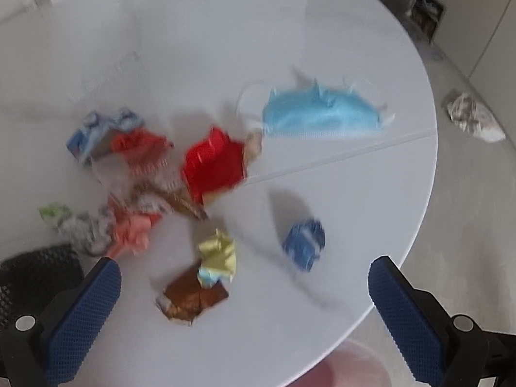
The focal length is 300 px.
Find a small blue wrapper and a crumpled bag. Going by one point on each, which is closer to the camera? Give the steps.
Small blue wrapper: at (304, 243), depth ≈ 27.2 cm
Crumpled bag: at (473, 114), depth ≈ 127.5 cm
Depths: 27.2 < 127.5
Closer to the camera: small blue wrapper
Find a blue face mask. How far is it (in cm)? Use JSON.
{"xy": [318, 114], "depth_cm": 35.6}
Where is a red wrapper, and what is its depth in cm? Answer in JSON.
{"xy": [213, 162], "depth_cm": 29.6}
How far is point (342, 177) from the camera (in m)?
0.339
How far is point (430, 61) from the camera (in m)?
1.580
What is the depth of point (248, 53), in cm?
45.4
